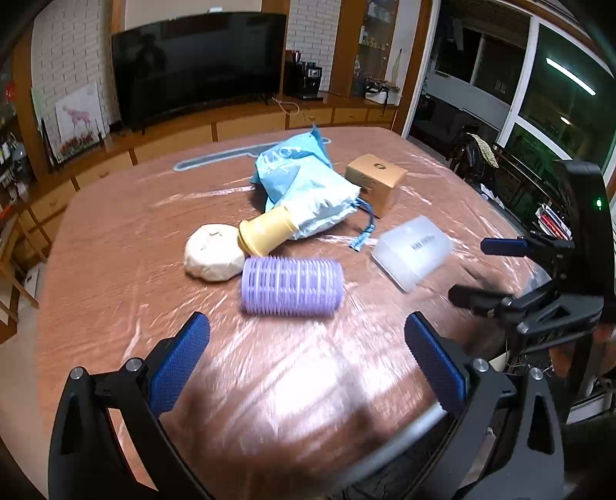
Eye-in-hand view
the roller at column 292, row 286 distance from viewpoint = 16 cm.
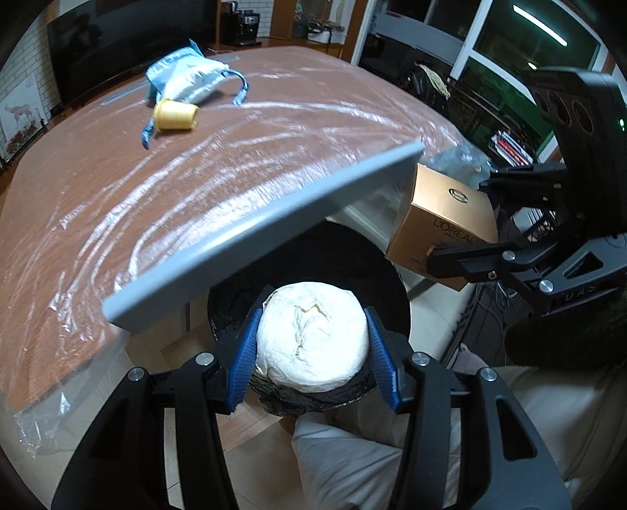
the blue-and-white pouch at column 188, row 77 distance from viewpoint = 18 cm.
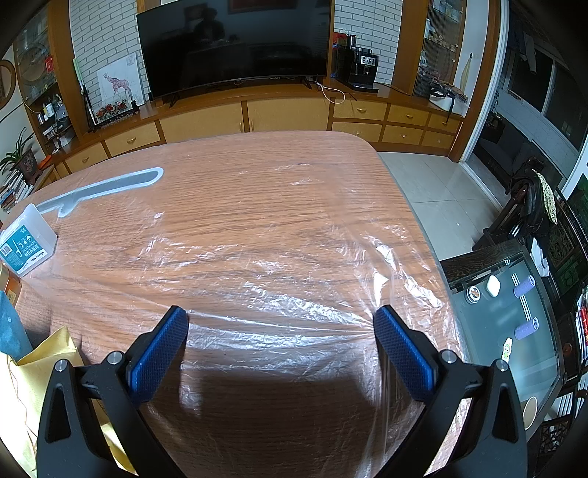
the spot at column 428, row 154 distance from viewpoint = 170 cm.
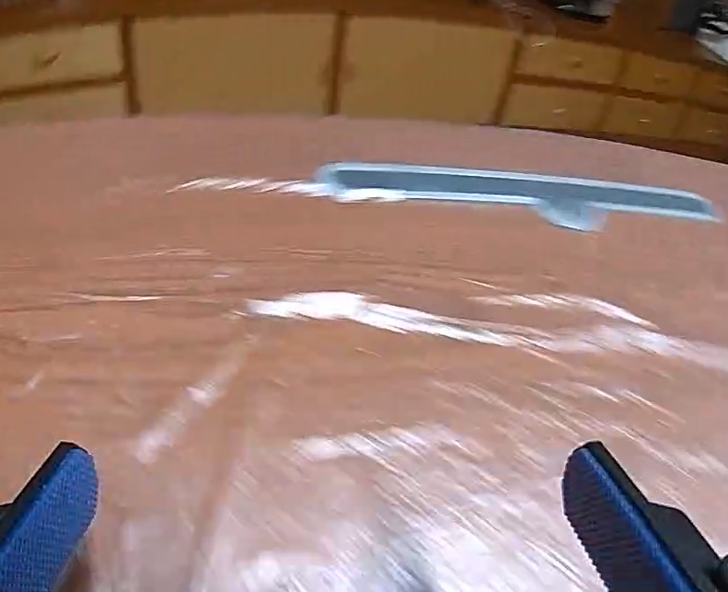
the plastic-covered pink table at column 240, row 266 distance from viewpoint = 23 cm.
